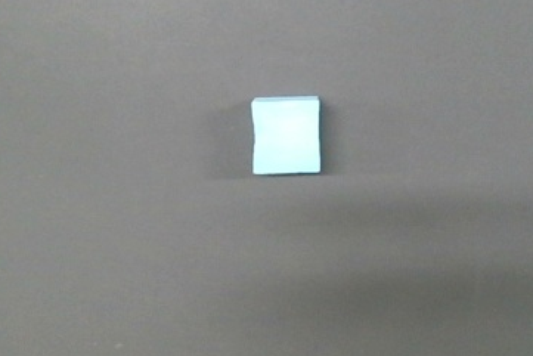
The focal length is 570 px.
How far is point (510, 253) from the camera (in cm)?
58.0
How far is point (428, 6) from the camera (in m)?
0.515
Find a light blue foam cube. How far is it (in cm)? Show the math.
Position in the image: (285, 121)
Opposite edges: (285, 96), (285, 173)
Size in the image = 173 − 96 = 77 px
True size ≈ 6.4 cm
Distance = focal length × true size / size in the image = 570 × 6.4 / 77 = 47.4 cm
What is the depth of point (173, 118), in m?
0.543
